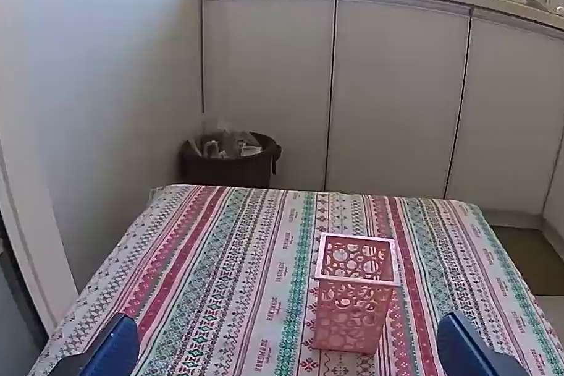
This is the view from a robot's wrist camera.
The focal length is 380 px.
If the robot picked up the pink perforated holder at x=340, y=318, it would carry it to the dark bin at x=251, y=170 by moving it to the left in the frame.
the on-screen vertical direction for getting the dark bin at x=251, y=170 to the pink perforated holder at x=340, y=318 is down
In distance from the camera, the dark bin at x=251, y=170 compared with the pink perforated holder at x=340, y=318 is farther.
